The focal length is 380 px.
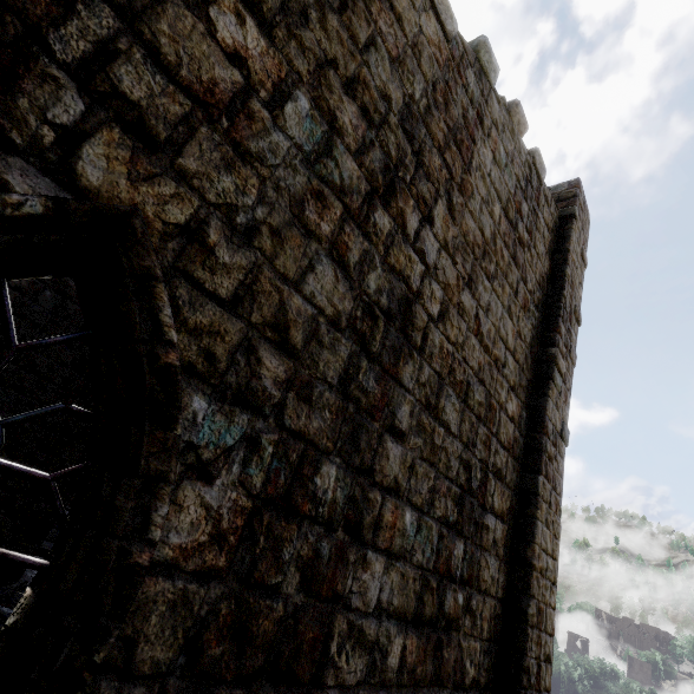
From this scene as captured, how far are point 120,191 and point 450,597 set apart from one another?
4.82 meters

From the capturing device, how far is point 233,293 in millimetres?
2408

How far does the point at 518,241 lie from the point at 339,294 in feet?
15.4

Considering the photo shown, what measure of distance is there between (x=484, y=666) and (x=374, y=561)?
9.27 ft

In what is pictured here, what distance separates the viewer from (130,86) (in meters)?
1.95

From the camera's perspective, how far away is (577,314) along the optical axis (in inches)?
316

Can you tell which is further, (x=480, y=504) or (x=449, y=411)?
(x=480, y=504)

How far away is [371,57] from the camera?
3.56 m

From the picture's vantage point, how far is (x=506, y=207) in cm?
616

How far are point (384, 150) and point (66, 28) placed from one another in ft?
8.66

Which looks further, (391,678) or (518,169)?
(518,169)

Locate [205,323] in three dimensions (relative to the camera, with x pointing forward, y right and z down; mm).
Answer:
(2262, -856, -143)

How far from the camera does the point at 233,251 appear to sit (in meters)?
2.41

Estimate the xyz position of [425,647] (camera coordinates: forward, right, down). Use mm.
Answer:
(3826, 766, 2947)

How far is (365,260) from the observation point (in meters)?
3.45

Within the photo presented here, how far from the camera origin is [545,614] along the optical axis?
566 cm

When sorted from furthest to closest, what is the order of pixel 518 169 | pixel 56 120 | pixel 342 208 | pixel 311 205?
1. pixel 518 169
2. pixel 342 208
3. pixel 311 205
4. pixel 56 120

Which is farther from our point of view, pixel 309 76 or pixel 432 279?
pixel 432 279

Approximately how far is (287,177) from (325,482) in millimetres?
2318

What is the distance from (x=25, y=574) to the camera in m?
9.08

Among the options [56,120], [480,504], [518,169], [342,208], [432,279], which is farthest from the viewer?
[518,169]

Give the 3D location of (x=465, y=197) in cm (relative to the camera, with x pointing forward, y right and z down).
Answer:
(506, 159, -201)

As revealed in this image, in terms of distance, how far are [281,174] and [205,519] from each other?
236 cm
